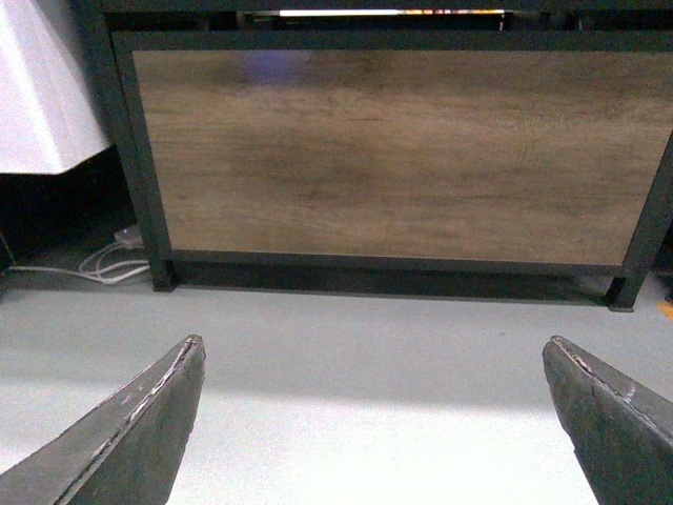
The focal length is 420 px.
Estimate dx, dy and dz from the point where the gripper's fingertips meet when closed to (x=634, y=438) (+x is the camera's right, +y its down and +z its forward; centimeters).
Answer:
(4.5, 1.0, -2.7)

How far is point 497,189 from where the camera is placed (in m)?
0.804

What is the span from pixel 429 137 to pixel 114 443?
0.762 metres

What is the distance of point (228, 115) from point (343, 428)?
0.584 metres

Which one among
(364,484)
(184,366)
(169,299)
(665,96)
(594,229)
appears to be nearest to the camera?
(184,366)

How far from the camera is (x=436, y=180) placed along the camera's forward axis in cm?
80.1

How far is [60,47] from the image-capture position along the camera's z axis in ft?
2.431

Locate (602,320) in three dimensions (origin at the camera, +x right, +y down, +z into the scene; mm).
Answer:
(580, 137, 902)

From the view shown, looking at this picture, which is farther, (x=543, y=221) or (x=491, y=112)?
(x=543, y=221)

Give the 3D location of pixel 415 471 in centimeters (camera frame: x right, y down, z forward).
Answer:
(11.8, 31.5, 61.1)

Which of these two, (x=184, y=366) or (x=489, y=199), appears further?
(x=489, y=199)

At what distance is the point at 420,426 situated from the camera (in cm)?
67.8

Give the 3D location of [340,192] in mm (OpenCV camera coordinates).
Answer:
(9, -129, 826)

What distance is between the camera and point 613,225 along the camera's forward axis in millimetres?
819

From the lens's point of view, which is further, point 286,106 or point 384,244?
point 384,244

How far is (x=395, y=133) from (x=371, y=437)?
0.523 m

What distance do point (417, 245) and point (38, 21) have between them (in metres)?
0.784

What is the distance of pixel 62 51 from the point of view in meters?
0.744

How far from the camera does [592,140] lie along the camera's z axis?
0.742 m

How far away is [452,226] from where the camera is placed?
0.840 meters

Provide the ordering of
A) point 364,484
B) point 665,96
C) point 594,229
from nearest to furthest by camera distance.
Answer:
point 364,484
point 665,96
point 594,229

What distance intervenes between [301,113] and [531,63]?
0.397m

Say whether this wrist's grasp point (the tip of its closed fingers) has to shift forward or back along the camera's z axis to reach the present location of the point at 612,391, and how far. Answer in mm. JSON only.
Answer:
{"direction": "back", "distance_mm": 23}

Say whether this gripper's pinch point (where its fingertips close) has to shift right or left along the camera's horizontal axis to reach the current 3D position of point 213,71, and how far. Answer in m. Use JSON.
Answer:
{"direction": "left", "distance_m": 0.220}

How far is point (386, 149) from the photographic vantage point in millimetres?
777

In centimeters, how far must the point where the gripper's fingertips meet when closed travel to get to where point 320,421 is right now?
64.0

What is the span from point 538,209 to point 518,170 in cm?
9.4
